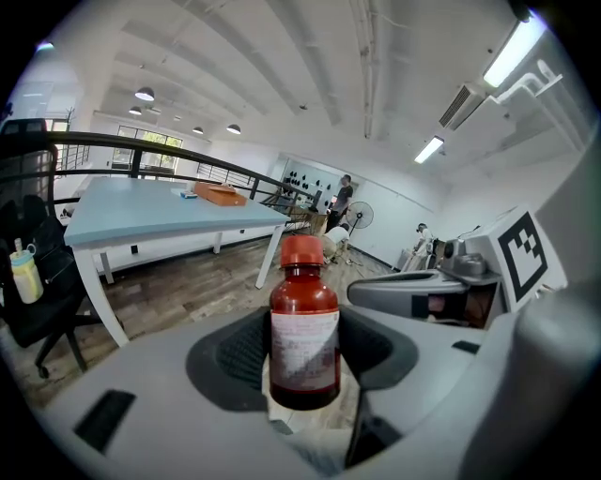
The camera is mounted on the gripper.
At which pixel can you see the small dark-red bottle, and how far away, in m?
(303, 334), 0.07 metres

